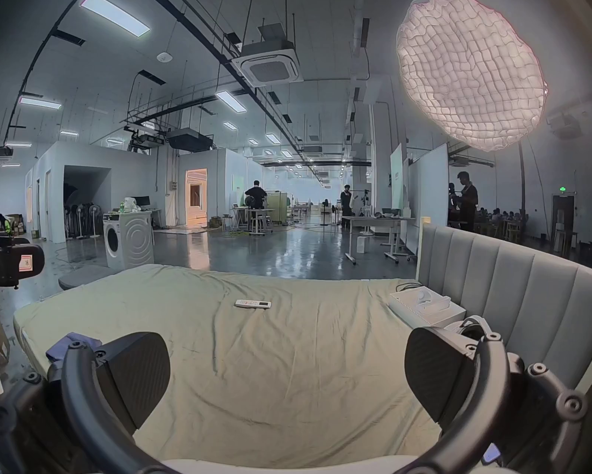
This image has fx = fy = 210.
Comparing the point at (288, 113) with the point at (140, 92), the nearer to the camera is the point at (140, 92).
A string stretched from the point at (206, 173) to the point at (288, 95) would measure 4.12 m.
The vector from the point at (288, 113) to the point at (132, 189) has a length of 6.37 m.
Depth comparison of the point at (206, 173) and the point at (341, 255): the farther is the point at (206, 173).
In camera coordinates, the point at (132, 189) has a depth of 5.89 m.
In camera coordinates, the point at (308, 183) has a depth of 7.27 m.
